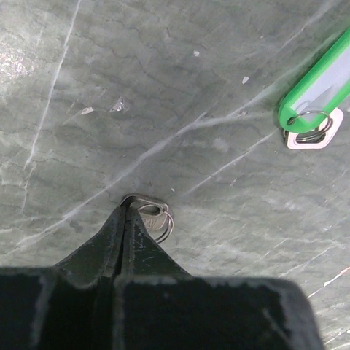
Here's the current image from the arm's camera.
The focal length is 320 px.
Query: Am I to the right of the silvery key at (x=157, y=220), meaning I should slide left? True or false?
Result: false
